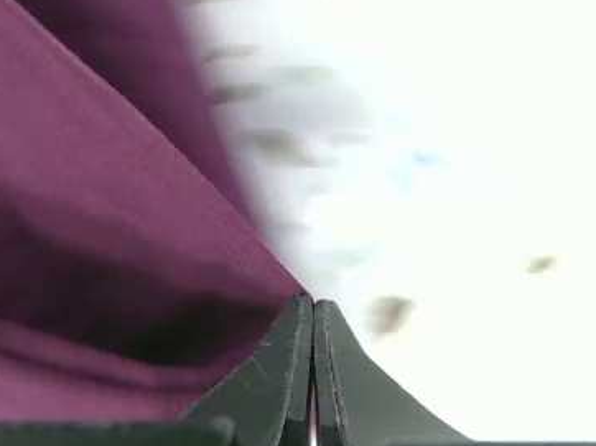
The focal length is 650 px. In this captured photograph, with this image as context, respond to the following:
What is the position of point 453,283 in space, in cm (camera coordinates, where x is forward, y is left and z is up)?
(23.7, -5.7, -2.2)

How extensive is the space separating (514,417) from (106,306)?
16.4 centimetres

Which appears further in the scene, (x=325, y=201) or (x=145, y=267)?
(x=325, y=201)

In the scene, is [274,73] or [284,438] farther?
[274,73]

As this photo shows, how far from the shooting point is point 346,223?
0.233 metres

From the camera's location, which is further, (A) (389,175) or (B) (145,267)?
(A) (389,175)

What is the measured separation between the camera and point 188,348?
0.203 m

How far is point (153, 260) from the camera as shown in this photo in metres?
0.190

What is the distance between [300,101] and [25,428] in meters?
0.192

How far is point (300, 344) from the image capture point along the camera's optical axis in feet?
0.367

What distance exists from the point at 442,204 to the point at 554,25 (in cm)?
6.8

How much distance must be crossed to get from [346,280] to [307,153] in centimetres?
5.0

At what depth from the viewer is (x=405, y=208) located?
0.750 ft

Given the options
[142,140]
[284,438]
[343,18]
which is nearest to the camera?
[284,438]

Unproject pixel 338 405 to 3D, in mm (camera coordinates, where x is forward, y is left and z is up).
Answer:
(85, -5, -24)

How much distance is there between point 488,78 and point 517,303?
8.4 cm

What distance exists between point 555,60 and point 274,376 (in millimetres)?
157

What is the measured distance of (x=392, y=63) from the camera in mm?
211

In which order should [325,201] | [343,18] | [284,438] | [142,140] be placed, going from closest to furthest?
1. [284,438]
2. [142,140]
3. [343,18]
4. [325,201]

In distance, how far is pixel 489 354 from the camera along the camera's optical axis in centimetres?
24.6

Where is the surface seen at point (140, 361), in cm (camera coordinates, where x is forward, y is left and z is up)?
(20.6, 5.0, -4.4)

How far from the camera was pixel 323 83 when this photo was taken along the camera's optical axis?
21.6cm

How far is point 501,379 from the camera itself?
249 millimetres
